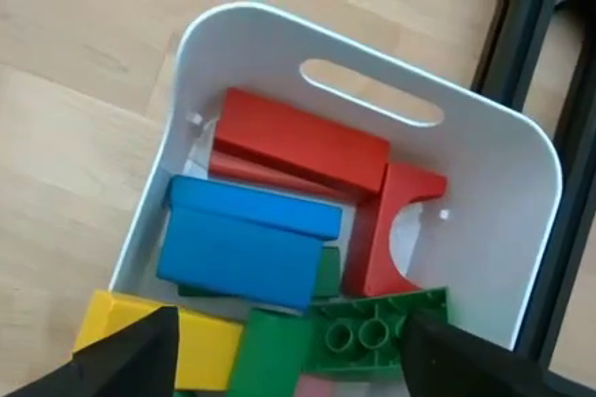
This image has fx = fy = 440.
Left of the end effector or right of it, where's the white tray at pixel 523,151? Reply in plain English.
Right for the white tray at pixel 523,151.
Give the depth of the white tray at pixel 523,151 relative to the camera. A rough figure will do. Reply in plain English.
Looks like 6 inches.
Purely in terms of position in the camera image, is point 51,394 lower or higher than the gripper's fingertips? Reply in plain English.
In the camera image, point 51,394 appears lower than the gripper's fingertips.
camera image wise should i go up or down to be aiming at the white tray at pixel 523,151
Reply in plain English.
Up, in the camera frame.
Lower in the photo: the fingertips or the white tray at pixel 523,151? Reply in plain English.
The fingertips are lower in the photo.
